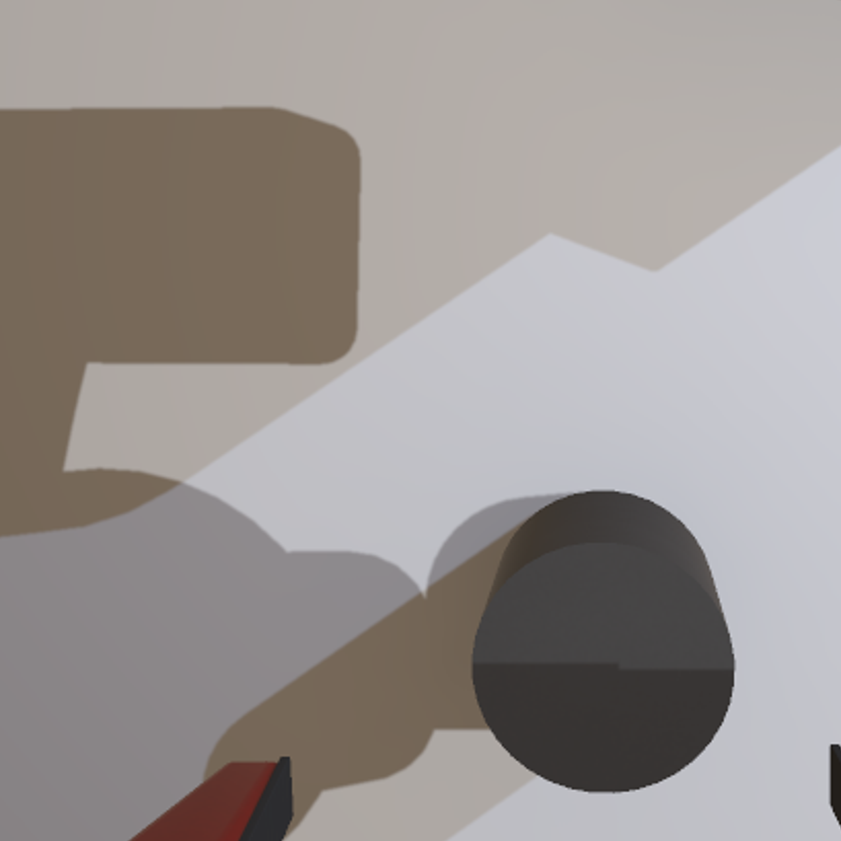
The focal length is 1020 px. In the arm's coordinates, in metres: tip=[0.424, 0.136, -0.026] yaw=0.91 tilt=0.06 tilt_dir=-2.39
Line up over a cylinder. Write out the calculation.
Cylinder: pixel (603, 644)
Going straight down, the gripper lands at: (568, 693)
Gap right in the image: about 0.005 m
Gap up in the image: about 0.006 m
Image right, in the arm's axes = (cos(yaw), sin(yaw)) = (cos(0.91), sin(0.91)) = (0.614, 0.790)
Image up, in the arm's axes = (-sin(yaw), cos(yaw)) = (-0.790, 0.614)
Move = gap right * image right + gap up * image up = 0.005 * (0.614, 0.790) + 0.006 * (-0.790, 0.614) = (-0.002, 0.008) m
New position = tip + move = (0.424, 0.136) + (-0.002, 0.008) = (0.422, 0.144) m
Distance to move = sqrt((-0.002)^2 + 0.008^2) = 0.008 m
Lined up before the move (within 0.02 m)? 0.008 < 0.02, so yes
